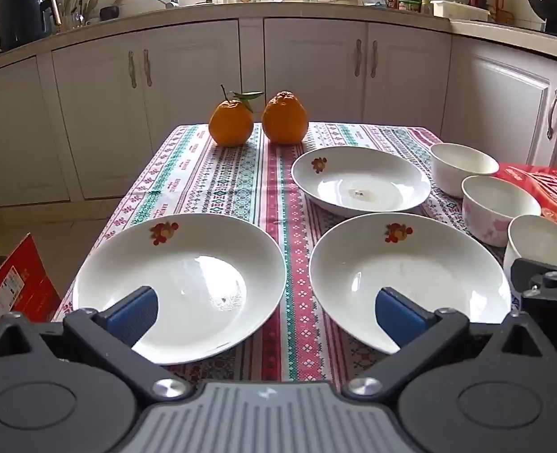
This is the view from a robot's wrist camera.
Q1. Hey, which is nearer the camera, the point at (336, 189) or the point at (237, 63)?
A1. The point at (336, 189).

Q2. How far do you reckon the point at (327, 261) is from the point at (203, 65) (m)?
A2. ~1.034 metres.

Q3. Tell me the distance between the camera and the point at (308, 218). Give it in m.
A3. ~0.388 metres.

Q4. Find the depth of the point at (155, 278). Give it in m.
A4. ~0.295 metres.

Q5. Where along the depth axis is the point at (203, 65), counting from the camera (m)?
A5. ~1.071 metres.

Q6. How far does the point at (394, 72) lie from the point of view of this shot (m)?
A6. ~1.139 metres.

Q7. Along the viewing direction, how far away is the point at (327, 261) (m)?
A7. ~0.292 metres.

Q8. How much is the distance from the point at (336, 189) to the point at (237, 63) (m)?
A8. ~0.857 metres.

